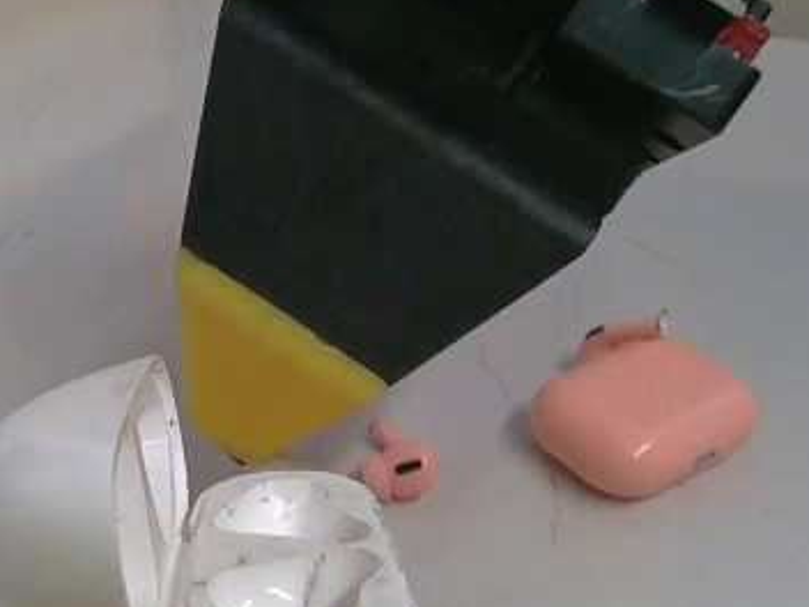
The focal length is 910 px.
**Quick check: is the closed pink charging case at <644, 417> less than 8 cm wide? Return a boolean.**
True

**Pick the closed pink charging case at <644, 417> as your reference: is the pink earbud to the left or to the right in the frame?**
Left

